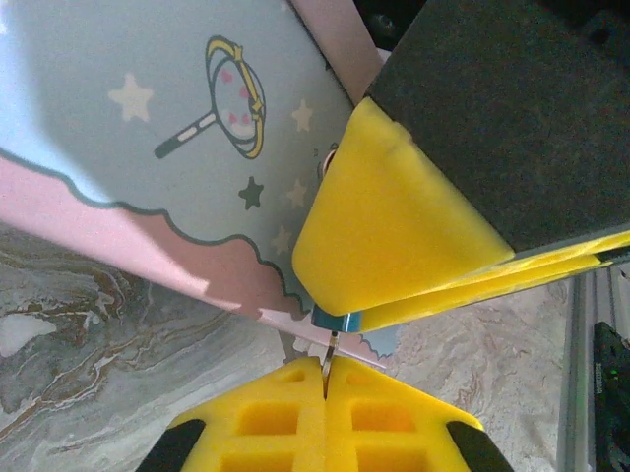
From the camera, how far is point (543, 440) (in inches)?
11.45

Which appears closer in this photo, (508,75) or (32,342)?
(508,75)

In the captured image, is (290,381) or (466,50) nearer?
(466,50)

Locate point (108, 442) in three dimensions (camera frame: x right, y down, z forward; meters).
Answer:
(-0.089, 0.087, 0.161)

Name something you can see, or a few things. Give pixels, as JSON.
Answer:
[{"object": "key", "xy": [329, 354]}, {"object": "tin", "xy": [148, 118]}, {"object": "padlock", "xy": [335, 320]}]

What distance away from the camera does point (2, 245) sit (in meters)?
0.19

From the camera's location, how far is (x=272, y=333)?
0.23m

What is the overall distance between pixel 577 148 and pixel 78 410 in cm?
19.7

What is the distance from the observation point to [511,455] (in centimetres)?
26.5

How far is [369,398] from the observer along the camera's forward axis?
7.1cm

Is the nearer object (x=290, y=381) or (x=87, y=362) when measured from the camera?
(x=290, y=381)

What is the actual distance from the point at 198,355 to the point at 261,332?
0.131ft

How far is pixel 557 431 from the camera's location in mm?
305

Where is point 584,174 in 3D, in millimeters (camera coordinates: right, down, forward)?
(29, -7, 42)

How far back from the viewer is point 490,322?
0.35 metres

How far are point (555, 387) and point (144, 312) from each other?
344 mm

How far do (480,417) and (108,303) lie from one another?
0.833 feet

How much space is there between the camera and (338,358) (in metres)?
0.09
